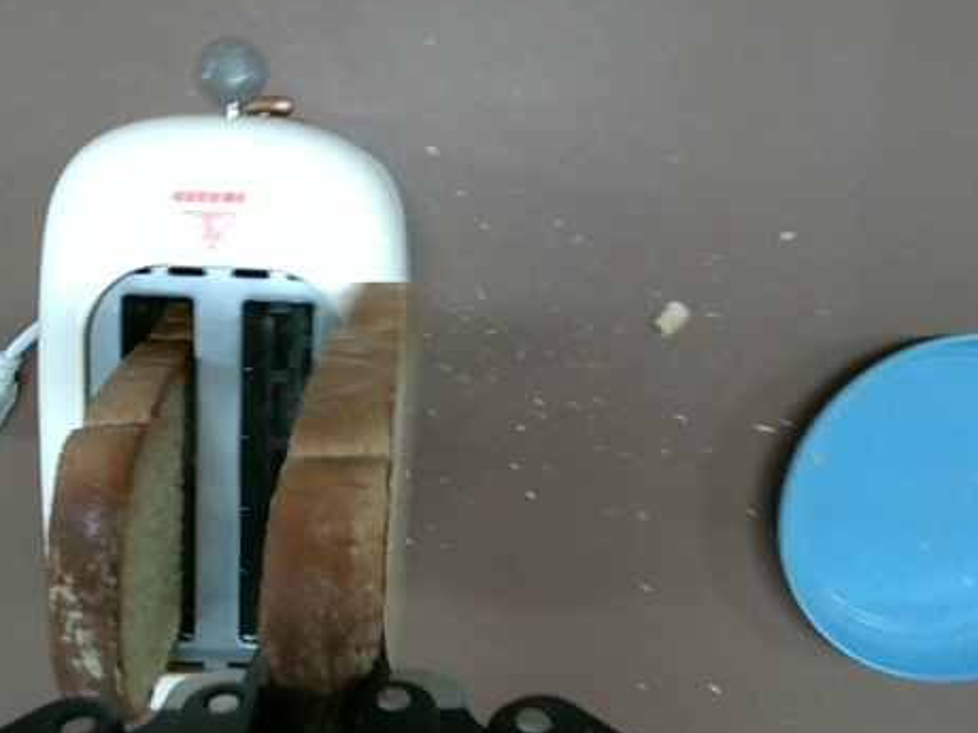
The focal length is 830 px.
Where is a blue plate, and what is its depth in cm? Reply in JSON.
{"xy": [917, 496], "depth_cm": 45.7}
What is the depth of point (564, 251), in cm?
43.6
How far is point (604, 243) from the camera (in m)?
0.436
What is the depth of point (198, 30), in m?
0.413
